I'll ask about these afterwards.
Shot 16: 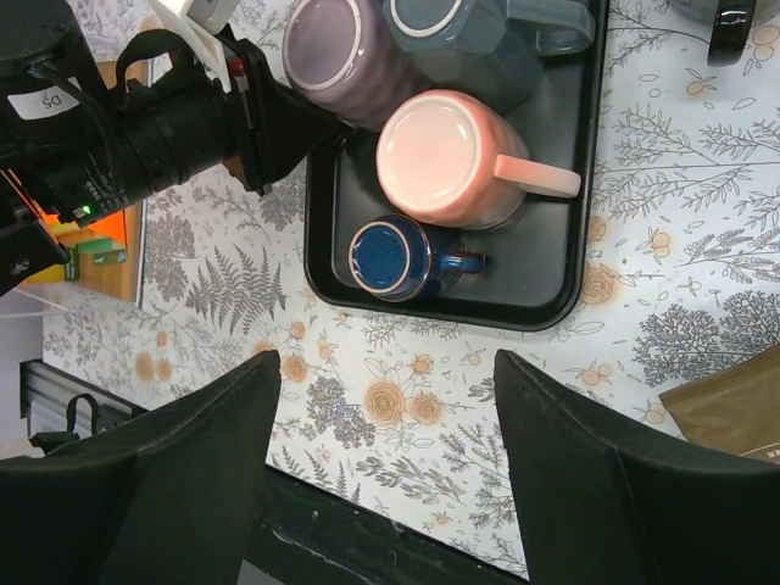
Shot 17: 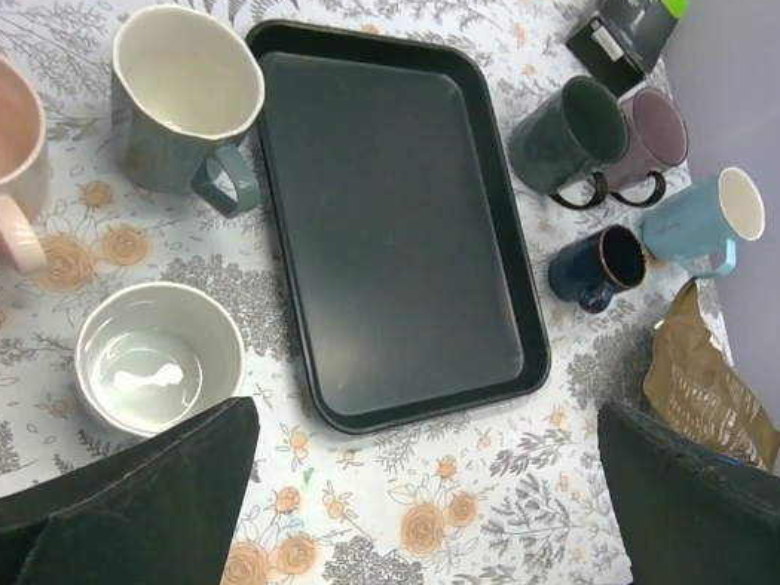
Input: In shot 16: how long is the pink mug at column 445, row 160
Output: roughly 11.1 centimeters
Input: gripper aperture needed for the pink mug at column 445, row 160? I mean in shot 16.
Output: roughly 7.9 centimeters
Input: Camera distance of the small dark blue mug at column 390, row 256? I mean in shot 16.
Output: roughly 33.0 centimeters
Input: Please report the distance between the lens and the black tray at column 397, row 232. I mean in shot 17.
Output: roughly 51.7 centimeters
